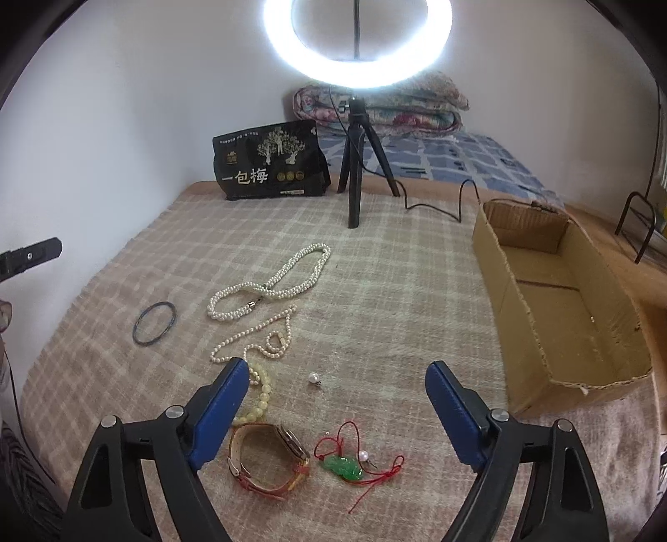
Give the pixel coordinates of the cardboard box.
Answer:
(559,300)

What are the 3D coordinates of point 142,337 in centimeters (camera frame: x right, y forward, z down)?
(-23.7, 24.5, 5.8)

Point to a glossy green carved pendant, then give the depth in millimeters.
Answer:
[344, 466], 149 millimeters

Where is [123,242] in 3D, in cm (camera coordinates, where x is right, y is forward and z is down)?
(-48.1, 42.6, -10.8)

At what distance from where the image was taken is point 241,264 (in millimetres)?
325

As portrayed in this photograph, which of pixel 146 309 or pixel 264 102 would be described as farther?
pixel 264 102

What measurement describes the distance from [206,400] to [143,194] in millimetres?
616

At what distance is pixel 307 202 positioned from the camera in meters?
0.44

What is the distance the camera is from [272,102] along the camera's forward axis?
2.730 ft

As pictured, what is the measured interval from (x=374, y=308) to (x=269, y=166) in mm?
357

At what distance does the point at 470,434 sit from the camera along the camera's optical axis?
0.06 meters

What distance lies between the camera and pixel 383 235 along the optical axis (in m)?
0.34

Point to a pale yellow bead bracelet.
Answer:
(263, 396)

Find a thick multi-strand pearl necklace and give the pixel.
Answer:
(271,288)

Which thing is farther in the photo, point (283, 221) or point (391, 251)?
point (283, 221)

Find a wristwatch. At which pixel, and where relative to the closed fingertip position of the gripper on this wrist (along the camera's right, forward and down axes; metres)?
[271,459], offset (-0.048, 0.026, 0.088)

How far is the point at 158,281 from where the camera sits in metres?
0.32

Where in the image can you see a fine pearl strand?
[252, 330]

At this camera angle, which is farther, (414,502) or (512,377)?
(512,377)

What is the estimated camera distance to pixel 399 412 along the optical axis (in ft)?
0.57

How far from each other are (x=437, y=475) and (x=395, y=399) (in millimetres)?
70

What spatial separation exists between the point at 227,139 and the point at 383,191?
1.095ft

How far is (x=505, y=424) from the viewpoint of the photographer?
6.1cm
